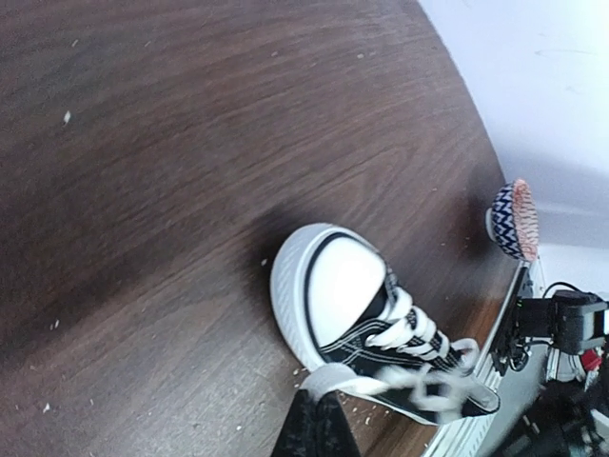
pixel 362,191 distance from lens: 0.26 m
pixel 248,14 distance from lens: 0.21 m
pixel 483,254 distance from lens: 0.39 m
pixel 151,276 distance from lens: 0.16 m
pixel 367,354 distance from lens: 0.20 m
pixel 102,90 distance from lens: 0.15 m
